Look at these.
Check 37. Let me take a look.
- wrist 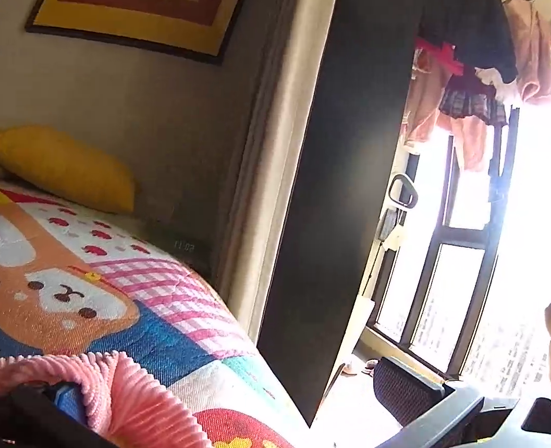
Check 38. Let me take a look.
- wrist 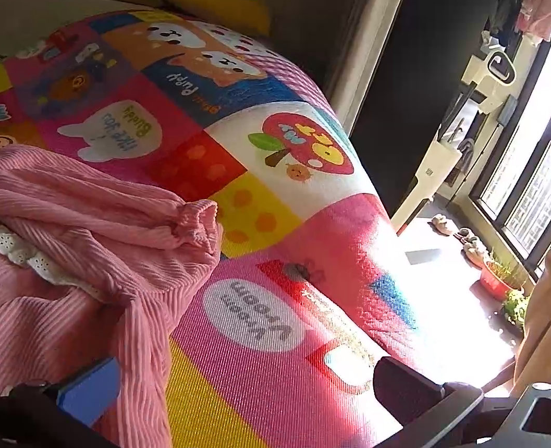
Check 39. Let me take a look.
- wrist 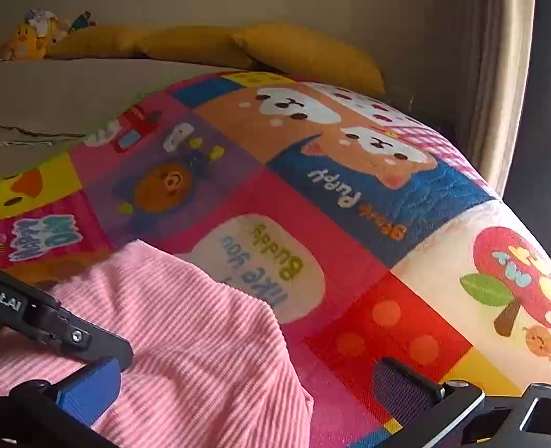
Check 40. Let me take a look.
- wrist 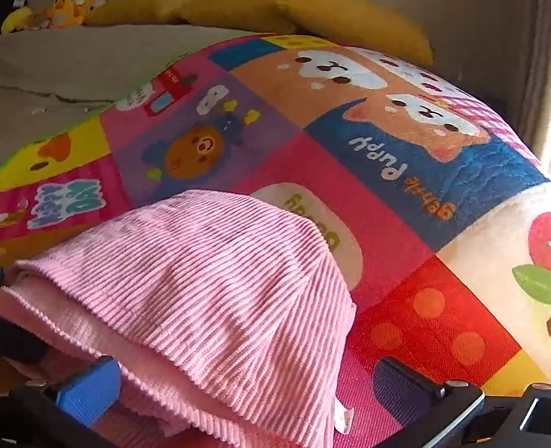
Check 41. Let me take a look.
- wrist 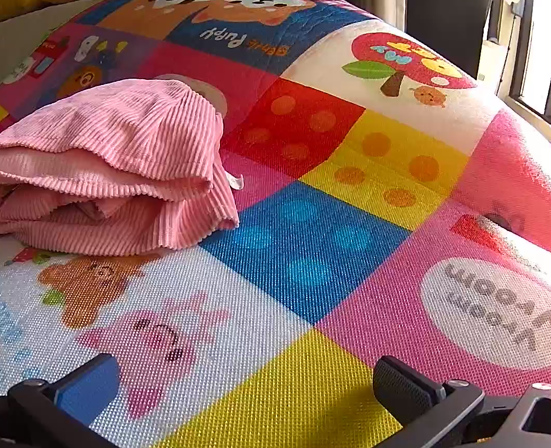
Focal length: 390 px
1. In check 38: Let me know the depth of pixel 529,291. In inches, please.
Pixel 529,291 lies at roughly 78.6 inches from the camera.
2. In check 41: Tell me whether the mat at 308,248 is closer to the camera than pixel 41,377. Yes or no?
No
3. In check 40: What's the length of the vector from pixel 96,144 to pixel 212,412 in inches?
Taking depth into account, pixel 96,144 and pixel 212,412 are 19.0 inches apart.
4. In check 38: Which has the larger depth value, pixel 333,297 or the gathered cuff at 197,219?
Of pixel 333,297 and the gathered cuff at 197,219, the camera is farther from pixel 333,297.
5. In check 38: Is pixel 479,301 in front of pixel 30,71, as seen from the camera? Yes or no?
No
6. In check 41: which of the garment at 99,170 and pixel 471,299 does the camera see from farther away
When the garment at 99,170 and pixel 471,299 are compared by camera distance, the farther is the garment at 99,170.
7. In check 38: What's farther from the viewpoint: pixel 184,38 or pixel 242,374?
When pixel 184,38 and pixel 242,374 are compared by camera distance, the farther is pixel 184,38.
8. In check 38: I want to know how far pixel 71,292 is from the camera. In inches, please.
Measured from the camera, pixel 71,292 is 8.8 inches away.
